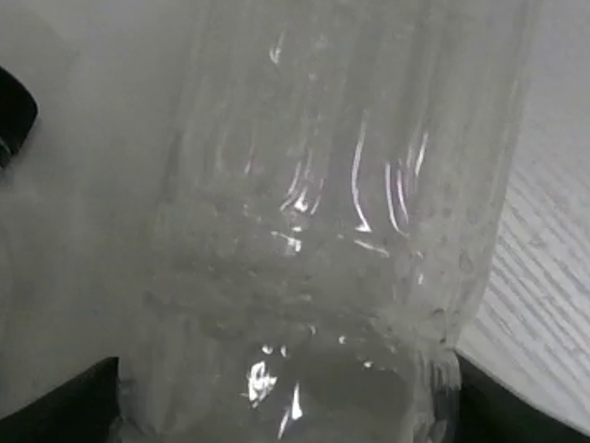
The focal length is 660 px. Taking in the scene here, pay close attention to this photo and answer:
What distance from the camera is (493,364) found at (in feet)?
0.509

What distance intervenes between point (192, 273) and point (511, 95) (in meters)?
0.088

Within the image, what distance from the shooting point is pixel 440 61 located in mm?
160

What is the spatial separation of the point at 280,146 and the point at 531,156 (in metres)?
0.061

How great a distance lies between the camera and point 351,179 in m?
0.156

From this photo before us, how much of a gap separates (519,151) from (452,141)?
0.055ft

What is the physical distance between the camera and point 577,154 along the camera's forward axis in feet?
0.521

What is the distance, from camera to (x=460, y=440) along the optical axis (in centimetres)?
12.0

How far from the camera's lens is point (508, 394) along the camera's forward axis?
110 mm

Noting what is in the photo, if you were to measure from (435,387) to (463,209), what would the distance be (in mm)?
43

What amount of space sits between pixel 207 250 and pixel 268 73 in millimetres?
44

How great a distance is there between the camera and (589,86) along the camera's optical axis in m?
0.160

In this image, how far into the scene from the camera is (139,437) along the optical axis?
15.1 centimetres

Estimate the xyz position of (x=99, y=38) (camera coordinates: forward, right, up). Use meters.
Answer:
(0.162, -0.047, 0.044)

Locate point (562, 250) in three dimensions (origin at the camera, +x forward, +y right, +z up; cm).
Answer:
(15.7, 6.5, -0.7)

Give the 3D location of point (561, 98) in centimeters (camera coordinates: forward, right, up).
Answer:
(16.0, 6.4, 3.0)

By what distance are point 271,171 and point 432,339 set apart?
55mm

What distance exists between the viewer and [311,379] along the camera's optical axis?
0.150m
